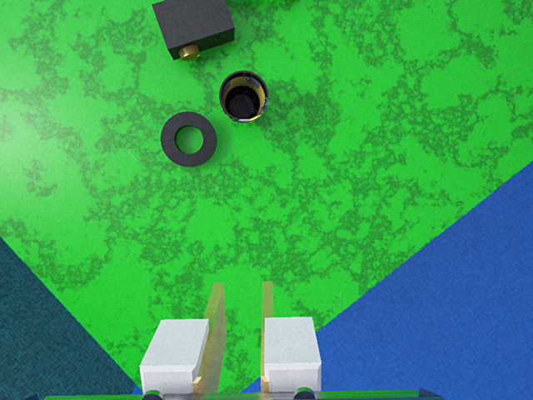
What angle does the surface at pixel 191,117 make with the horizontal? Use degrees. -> 0°
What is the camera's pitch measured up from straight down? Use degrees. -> 8°
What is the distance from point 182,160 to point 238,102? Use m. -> 0.094 m
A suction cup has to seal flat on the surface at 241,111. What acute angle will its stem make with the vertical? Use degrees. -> 0°
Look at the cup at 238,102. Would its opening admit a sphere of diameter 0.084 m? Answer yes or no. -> no
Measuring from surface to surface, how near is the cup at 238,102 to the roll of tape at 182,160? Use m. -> 0.020 m
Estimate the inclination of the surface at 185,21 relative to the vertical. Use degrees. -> 90°
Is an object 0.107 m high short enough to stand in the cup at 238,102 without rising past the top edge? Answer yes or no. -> no
